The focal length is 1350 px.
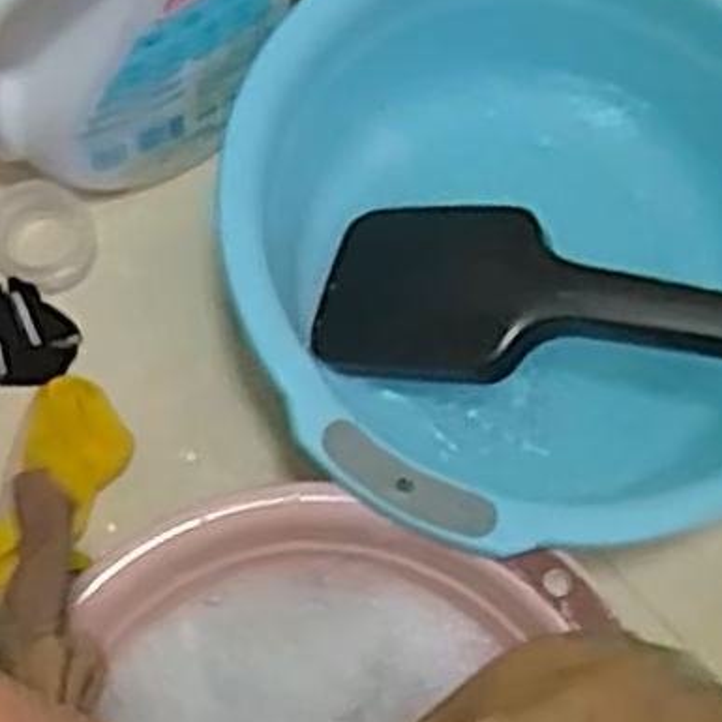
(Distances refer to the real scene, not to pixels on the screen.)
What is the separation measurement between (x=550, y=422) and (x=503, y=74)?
186mm

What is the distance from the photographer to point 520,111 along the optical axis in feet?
2.395

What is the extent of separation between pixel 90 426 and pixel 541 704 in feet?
1.131

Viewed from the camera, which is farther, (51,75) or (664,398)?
(664,398)

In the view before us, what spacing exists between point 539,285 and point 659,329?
0.204 ft

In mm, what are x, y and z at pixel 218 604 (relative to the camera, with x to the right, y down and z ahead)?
(-68, 116, 635)

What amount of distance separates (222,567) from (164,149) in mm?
235

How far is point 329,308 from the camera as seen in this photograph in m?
0.694

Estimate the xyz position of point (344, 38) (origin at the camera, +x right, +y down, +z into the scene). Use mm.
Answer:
(-9, -160, 677)

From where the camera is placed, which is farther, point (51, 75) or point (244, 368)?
point (244, 368)

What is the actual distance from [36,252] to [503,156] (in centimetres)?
25.7

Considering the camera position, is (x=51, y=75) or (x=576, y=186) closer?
(x=51, y=75)

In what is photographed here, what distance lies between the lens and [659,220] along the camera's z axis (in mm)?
731

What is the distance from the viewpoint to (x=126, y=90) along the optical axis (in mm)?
651

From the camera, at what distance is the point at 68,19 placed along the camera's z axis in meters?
0.604

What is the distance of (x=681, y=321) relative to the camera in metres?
0.629

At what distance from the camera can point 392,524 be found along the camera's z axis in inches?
23.50

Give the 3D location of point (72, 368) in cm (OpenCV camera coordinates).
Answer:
(-15.5, 0.4, 71.8)

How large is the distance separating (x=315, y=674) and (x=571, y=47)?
34.6cm

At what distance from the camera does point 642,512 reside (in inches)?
23.77

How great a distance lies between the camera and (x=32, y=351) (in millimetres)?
703
